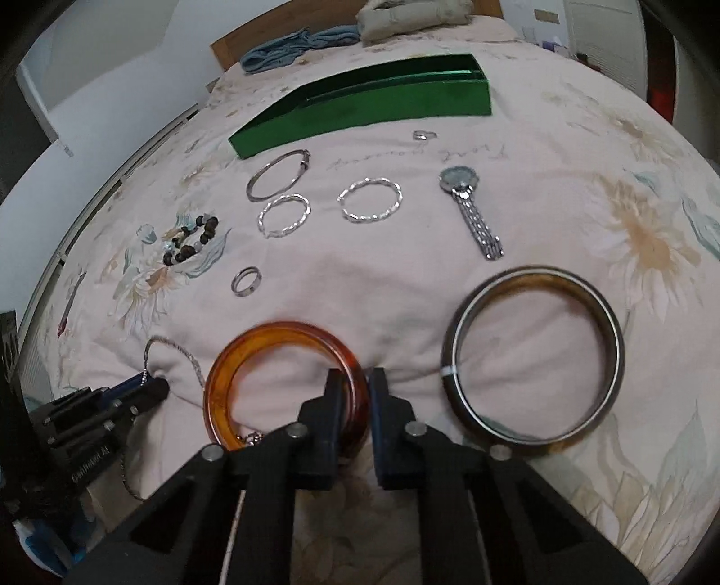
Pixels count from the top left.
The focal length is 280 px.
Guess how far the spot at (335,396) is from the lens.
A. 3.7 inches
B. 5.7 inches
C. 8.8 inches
A

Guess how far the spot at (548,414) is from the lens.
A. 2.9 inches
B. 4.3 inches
A

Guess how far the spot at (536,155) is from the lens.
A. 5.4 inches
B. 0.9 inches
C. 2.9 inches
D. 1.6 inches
A

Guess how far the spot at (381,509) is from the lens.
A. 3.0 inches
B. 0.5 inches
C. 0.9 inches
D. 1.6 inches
A

